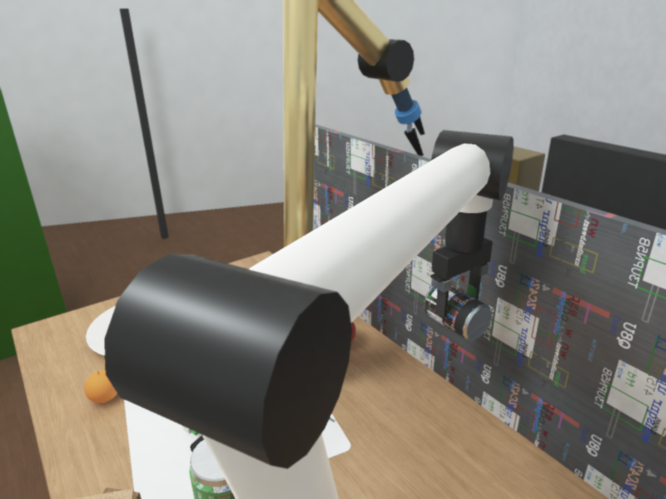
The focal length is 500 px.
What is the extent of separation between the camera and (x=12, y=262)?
2370 millimetres

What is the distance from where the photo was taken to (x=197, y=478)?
26.38 inches

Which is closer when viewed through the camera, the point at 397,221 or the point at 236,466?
the point at 236,466

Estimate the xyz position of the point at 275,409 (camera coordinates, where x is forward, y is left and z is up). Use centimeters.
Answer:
(25.3, 2.9, -8.1)

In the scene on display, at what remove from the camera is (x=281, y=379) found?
0.829 ft

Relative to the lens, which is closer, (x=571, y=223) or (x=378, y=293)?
(x=378, y=293)

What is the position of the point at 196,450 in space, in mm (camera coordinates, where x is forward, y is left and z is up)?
(705, 191, -283)

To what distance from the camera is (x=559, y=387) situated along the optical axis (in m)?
0.946

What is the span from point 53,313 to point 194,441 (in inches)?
80.99

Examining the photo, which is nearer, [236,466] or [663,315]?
[236,466]

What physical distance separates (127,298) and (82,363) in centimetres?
93.7

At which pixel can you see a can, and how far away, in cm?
[460,313], 90.5 cm

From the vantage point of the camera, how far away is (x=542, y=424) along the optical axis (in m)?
1.006

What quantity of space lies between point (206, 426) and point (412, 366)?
0.850m

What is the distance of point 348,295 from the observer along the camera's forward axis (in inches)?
14.14

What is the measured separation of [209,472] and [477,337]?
0.521m

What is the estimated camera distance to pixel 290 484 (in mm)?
346

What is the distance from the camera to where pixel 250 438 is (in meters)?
0.250
